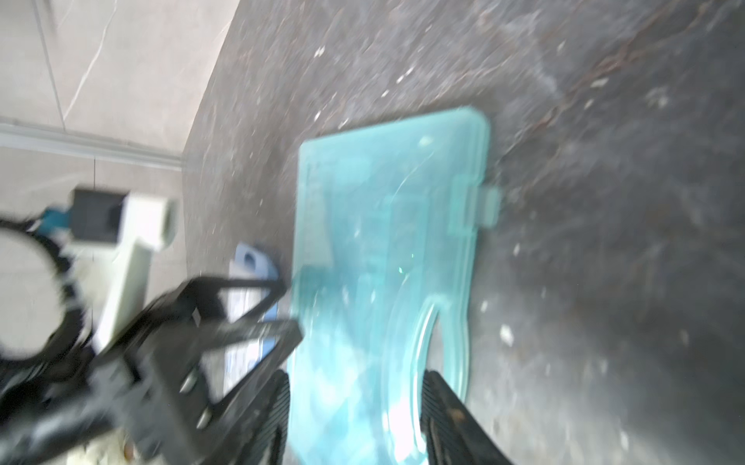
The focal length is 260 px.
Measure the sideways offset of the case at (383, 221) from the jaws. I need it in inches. 0.6 to the right
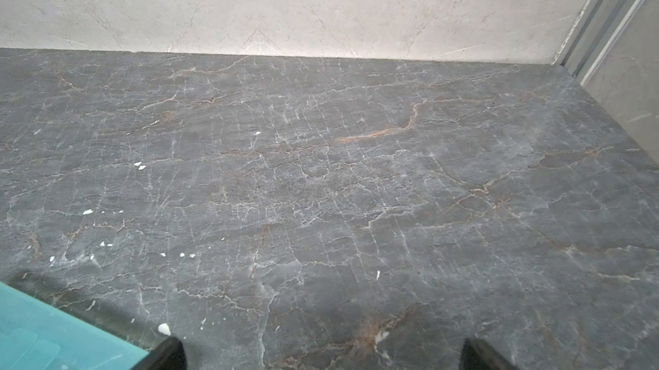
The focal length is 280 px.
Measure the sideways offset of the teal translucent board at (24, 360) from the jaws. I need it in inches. 6.6 to the left
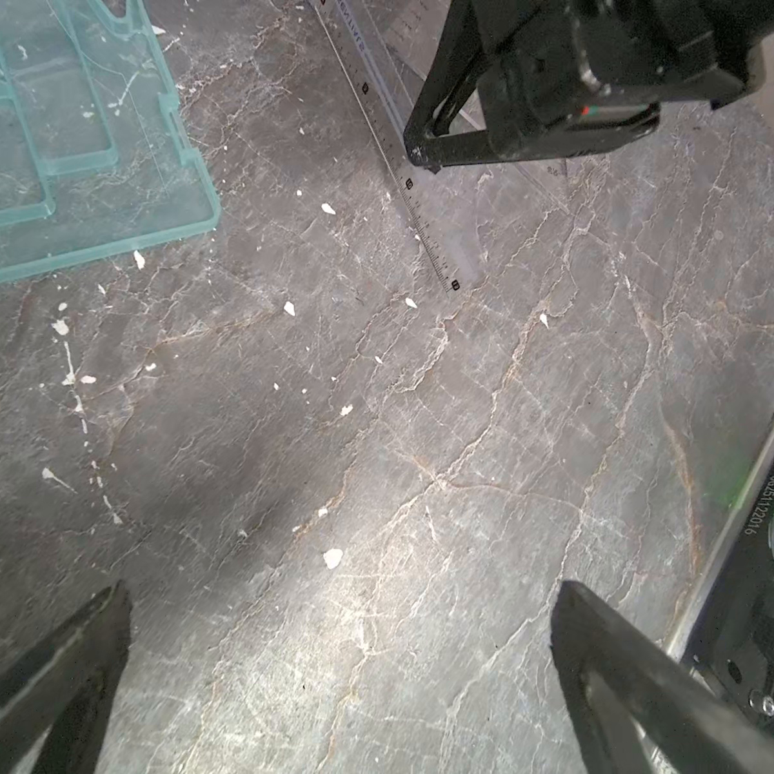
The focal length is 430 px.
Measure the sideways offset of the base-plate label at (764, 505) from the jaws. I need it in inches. 9.6 to the right
